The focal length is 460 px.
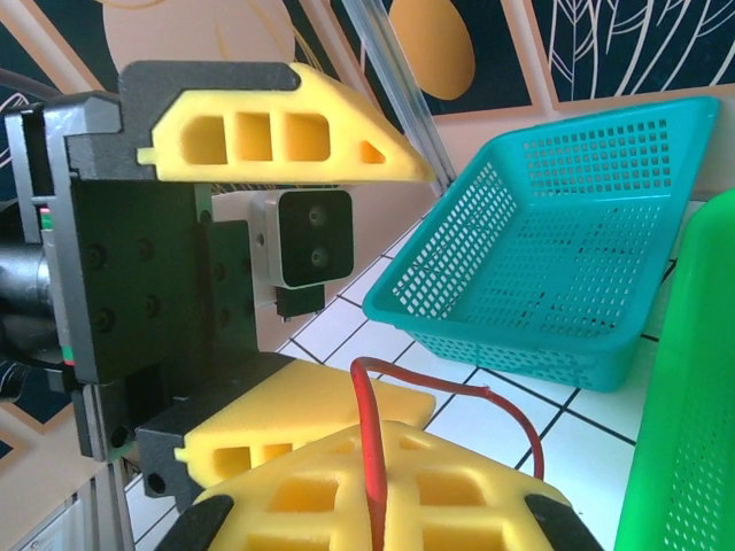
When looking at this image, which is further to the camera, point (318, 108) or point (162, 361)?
point (162, 361)

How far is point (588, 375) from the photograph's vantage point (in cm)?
36.0

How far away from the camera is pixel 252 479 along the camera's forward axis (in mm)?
69

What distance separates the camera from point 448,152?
839 millimetres

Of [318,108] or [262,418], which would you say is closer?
[318,108]

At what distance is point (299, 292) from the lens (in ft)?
0.643

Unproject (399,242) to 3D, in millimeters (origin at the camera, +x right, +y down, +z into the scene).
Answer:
(53, -62, 756)

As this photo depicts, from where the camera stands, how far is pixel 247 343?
167 mm

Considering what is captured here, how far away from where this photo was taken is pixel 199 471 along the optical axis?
0.364 ft

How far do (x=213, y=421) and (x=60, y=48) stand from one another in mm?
621

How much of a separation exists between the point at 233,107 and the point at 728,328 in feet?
1.259

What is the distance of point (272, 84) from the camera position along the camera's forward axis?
96mm

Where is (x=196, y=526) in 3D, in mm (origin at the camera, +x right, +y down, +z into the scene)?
(-22, 31, 57)

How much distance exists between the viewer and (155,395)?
0.135 meters

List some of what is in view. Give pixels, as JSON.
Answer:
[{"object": "red cable", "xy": [370, 450]}]

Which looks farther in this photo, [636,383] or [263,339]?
[263,339]

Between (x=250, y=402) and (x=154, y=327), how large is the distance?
0.035 meters

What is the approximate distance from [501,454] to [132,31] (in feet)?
2.143
